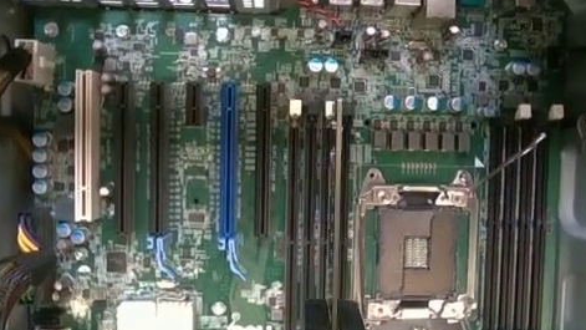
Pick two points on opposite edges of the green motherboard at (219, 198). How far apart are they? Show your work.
Physical size ~ 26.8 cm
Opposite edges: (39, 210), (482, 181)
Size in pixels = sqrt((482 - 39)**2 + (210 - 181)**2) = 444 px
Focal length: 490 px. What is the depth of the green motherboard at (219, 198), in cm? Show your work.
Depth = focal length * physical size / size in pixels = 490 * 26.8 / 444 = 29.6 cm
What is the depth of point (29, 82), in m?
0.268
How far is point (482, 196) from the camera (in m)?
0.304
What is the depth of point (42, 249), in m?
0.237
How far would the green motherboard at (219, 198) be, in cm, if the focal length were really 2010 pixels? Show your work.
Depth = focal length * physical size / size in pixels = 2010 * 26.8 / 444 = 121.3 cm
